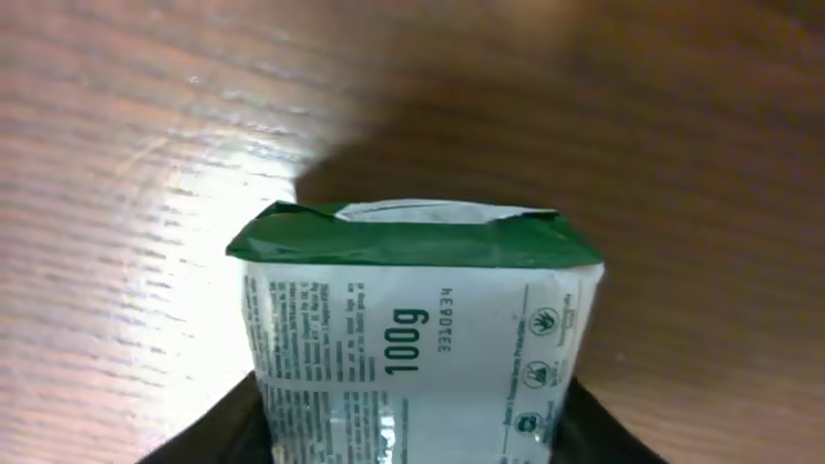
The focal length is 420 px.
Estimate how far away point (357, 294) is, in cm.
6.1
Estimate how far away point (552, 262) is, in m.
0.06
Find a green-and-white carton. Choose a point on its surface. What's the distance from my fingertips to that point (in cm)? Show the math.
Where the fingertips would meet: at (407, 383), depth ≈ 9.5 cm
Green-and-white carton: at (419, 297), depth ≈ 6.1 cm
Ahead = object depth - fingertip depth = 6.1 - 9.5 = -3.4 cm
Right of the fingertips ≈ 0.2 cm
Down from the fingertips ≈ -2.5 cm
Total distance = √(ahead² + right² + down²) = √((-3.4)² + 0.2² + (-2.5)²) = 4.2 cm
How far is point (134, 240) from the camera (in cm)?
8.9
